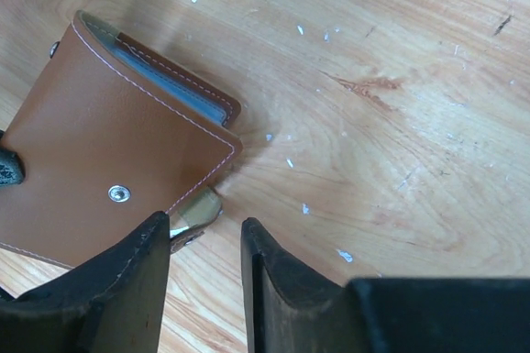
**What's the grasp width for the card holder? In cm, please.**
7.2 centimeters

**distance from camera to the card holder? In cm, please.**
14.6 centimeters

